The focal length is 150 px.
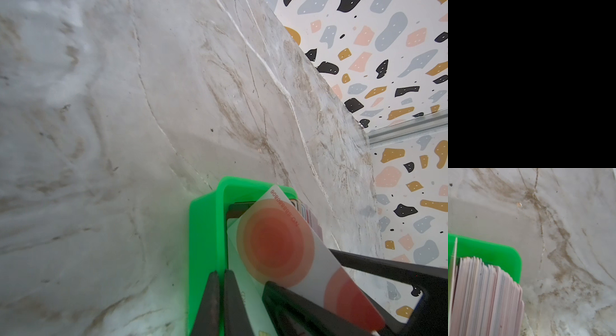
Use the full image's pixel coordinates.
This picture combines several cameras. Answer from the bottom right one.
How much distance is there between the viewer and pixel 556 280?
15.3 cm

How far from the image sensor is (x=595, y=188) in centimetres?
17.5

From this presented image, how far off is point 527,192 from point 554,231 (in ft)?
0.141

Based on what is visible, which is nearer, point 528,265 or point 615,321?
point 528,265

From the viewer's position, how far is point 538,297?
0.145 m

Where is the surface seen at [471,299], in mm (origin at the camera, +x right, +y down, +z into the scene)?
(-30, 23, 71)

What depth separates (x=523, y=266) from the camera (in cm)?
14.2

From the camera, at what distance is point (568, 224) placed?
0.162 m

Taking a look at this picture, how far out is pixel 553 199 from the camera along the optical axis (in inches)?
6.24

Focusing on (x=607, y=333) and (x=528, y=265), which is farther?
(x=607, y=333)

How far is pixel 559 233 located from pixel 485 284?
10.1cm

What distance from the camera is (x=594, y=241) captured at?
0.560ft

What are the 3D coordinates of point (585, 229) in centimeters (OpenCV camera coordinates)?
(4.8, -2.0, 16.8)

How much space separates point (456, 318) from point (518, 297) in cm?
3.5

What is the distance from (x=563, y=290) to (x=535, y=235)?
2.18 inches

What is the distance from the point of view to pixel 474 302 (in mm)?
71

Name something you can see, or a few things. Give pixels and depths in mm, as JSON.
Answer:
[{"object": "cards", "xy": [483, 313], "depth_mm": 73}, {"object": "table", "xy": [581, 196], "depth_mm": 169}]

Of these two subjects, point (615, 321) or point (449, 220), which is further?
point (615, 321)
